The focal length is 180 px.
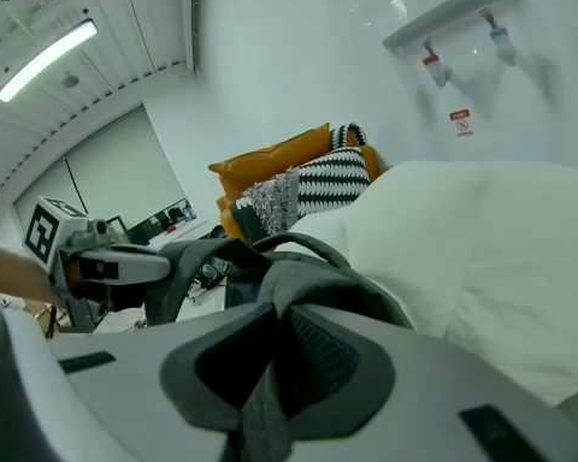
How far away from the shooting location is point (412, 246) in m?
0.223

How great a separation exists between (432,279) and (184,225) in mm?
3109

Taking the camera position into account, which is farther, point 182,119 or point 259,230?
point 182,119

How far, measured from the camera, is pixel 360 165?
639 millimetres

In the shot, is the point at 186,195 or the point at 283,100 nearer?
the point at 283,100

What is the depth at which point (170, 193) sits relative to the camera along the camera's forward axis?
2.608m

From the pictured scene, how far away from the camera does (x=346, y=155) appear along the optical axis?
0.637 meters

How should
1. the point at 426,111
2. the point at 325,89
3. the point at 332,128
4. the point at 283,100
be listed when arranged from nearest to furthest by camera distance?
1. the point at 426,111
2. the point at 325,89
3. the point at 332,128
4. the point at 283,100

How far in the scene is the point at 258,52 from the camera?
89.8 cm

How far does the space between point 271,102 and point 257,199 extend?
103.2 centimetres

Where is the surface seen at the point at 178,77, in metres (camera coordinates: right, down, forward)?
(-1.794, -2.467, 2.048)

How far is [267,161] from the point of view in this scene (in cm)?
62.1

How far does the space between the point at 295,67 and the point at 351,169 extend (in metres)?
0.705

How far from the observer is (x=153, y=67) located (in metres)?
1.732

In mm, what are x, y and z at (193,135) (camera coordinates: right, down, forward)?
(-1502, -1483, 2389)

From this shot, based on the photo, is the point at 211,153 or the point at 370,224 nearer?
the point at 370,224

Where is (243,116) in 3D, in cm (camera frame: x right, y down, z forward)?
(-47.3, -120.5, 164.7)

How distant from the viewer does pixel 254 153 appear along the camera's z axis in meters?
0.620

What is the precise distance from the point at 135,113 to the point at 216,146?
156.9 cm

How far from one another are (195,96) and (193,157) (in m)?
1.017

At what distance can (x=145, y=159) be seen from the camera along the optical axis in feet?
7.571

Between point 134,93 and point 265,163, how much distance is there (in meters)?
3.295

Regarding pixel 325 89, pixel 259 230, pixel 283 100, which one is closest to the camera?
pixel 259 230
